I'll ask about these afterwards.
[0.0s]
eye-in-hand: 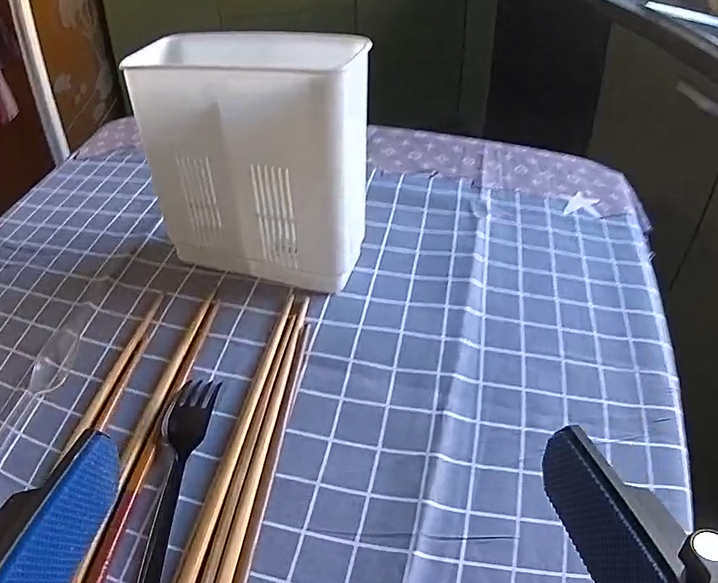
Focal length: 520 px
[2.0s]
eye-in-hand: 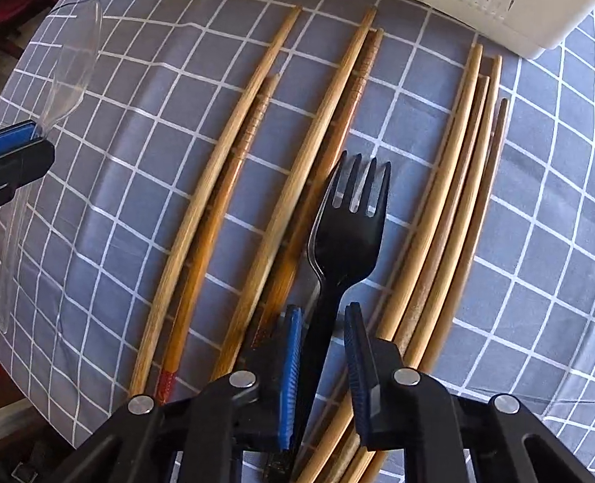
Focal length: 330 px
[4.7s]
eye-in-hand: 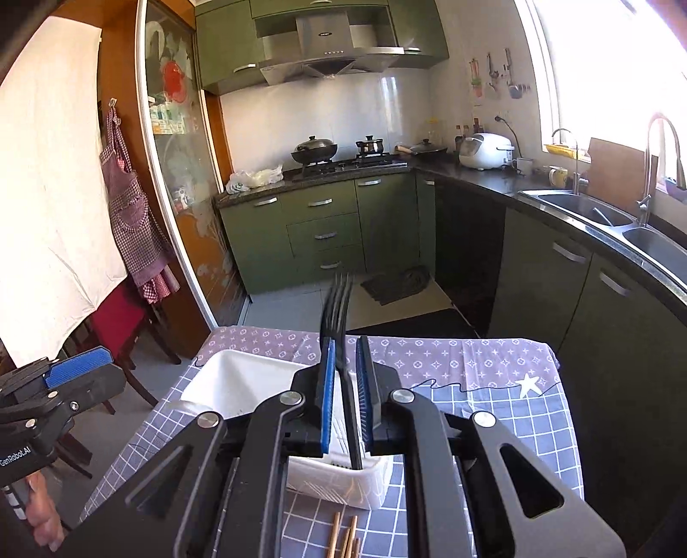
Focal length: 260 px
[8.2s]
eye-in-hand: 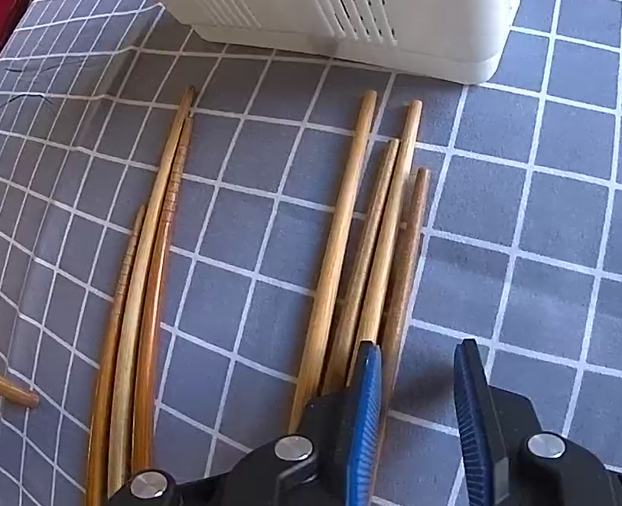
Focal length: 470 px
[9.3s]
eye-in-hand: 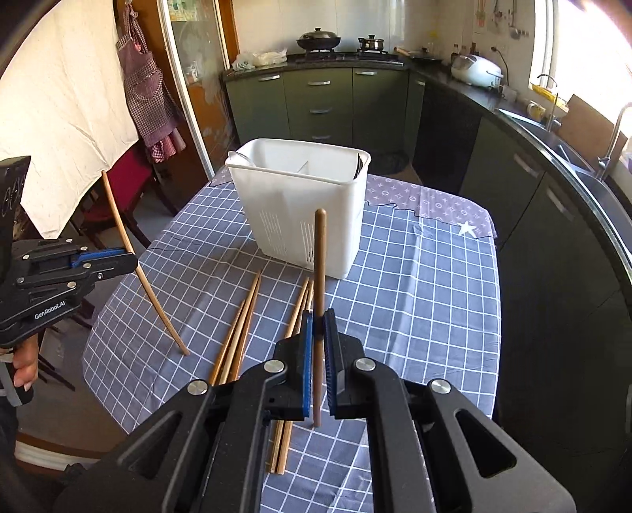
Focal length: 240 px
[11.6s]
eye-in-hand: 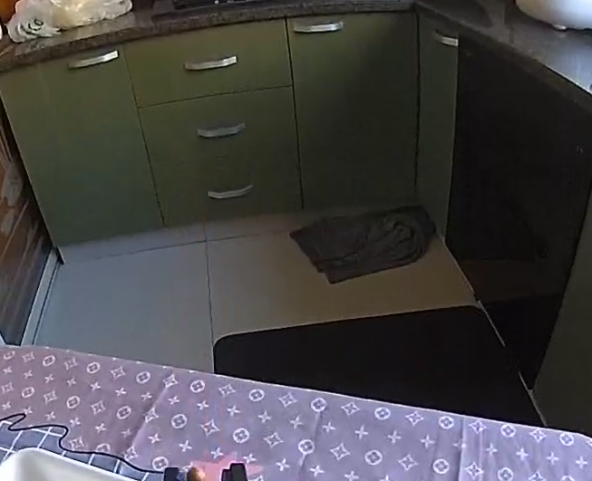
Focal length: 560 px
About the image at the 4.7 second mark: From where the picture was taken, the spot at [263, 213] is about 1571 millimeters away.
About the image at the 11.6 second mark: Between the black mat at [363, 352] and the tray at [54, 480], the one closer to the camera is the tray.
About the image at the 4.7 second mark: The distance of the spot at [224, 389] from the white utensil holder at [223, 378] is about 9 millimeters.
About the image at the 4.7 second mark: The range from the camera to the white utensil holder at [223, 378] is 189 millimeters.
